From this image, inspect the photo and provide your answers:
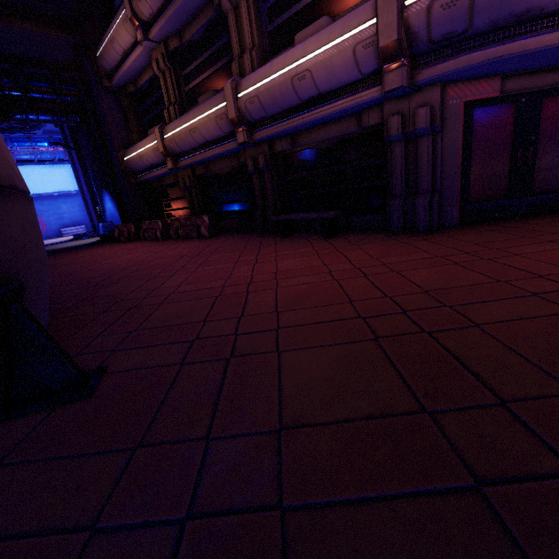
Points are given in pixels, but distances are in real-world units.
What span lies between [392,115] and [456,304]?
5.24 meters

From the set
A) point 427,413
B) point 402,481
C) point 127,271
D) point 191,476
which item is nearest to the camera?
point 402,481

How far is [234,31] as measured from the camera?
869 cm

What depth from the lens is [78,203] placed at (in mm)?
31056

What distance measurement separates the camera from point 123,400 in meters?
2.19

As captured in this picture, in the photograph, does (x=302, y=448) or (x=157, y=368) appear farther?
(x=157, y=368)

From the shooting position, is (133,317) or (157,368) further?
(133,317)

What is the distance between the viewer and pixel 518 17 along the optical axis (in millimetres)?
4575

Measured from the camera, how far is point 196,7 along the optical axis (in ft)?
31.5

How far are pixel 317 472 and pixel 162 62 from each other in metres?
14.8

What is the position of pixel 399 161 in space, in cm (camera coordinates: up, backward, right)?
(274, -658, 278)

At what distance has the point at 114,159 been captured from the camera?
53.4 feet

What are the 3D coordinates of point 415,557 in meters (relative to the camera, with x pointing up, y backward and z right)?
(-1.04, -1.07, 0.51)

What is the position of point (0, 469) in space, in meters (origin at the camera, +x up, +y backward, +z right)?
(-1.16, -1.72, -1.70)

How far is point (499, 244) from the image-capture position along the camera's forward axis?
4.79 metres

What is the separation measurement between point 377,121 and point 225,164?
646cm

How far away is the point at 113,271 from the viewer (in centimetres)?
727

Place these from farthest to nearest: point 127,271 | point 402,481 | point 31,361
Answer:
point 127,271 > point 31,361 > point 402,481

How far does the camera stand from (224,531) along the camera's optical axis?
4.05 ft

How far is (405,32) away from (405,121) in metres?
1.55

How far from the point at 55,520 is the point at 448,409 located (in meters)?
2.16

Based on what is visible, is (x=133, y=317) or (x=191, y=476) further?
(x=133, y=317)

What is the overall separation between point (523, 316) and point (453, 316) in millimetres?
548
